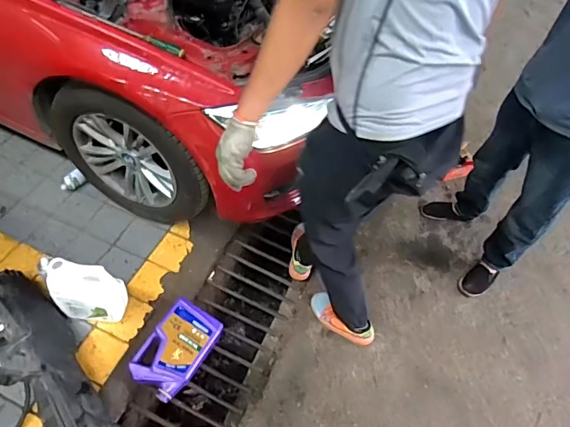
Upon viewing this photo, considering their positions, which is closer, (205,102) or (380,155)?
(380,155)

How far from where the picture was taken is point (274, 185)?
158.2cm

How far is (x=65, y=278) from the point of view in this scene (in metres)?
1.375

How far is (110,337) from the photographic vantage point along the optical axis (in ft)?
4.920

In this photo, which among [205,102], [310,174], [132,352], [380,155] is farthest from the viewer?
[132,352]

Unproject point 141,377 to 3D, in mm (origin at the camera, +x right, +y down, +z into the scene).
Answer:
(-469, 536, 1396)

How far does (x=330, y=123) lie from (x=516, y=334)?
129.4cm

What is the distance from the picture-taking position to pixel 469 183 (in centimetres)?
187.1

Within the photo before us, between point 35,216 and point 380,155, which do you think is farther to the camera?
point 35,216

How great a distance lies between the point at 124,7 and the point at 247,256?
105.0cm

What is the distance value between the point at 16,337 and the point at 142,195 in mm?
693

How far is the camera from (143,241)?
5.830 feet

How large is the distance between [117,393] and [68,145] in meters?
0.940

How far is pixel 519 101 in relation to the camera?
4.710 ft

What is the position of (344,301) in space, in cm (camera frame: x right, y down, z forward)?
(20.5, 30.0, 146.1)

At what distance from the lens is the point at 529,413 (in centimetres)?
150.8

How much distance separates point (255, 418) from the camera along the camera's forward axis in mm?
1465

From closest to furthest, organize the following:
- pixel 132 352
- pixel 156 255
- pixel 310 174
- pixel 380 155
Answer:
pixel 380 155, pixel 310 174, pixel 132 352, pixel 156 255

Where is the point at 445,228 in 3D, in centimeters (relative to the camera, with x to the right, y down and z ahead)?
(77.0, 7.4, 204.6)

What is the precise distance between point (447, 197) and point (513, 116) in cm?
74.0

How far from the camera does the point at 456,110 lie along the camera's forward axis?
37.43 inches

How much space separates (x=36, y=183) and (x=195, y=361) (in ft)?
3.629

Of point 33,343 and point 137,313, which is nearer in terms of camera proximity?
point 33,343
